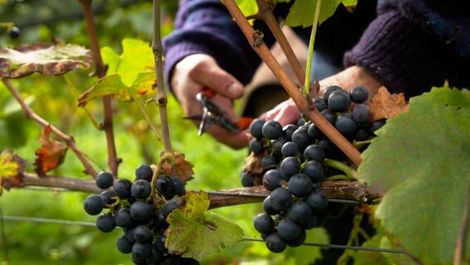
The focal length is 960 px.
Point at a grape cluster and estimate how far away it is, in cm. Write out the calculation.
Pixel: (304, 166)
Edge pixels: (262, 237), (358, 86)
Size in the image = √((358 − 262)² + (237 − 86)²) = 179 px
Actual size ≈ 15.9 cm
Distance from the camera = focal length × actual size / size in the image = 960 × 15.9 / 179 = 85.3 cm
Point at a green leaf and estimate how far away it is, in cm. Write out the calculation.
Pixel: (199, 228)
Edge pixels: (170, 224), (242, 235)
Size in the image = √((242 − 170)² + (235 − 224)²) = 73 px
Actual size ≈ 6.5 cm
Distance from the camera = focal length × actual size / size in the image = 960 × 6.5 / 73 = 85.5 cm
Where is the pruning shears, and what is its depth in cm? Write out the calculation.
Pixel: (215, 115)
Edge pixels: (196, 98), (244, 128)
Size in the image = √((244 − 196)² + (128 − 98)²) = 57 px
Actual size ≈ 6.9 cm
Distance from the camera = focal length × actual size / size in the image = 960 × 6.9 / 57 = 116.2 cm
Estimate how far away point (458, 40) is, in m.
1.009
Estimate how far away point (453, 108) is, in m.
0.780
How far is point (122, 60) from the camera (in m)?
1.076
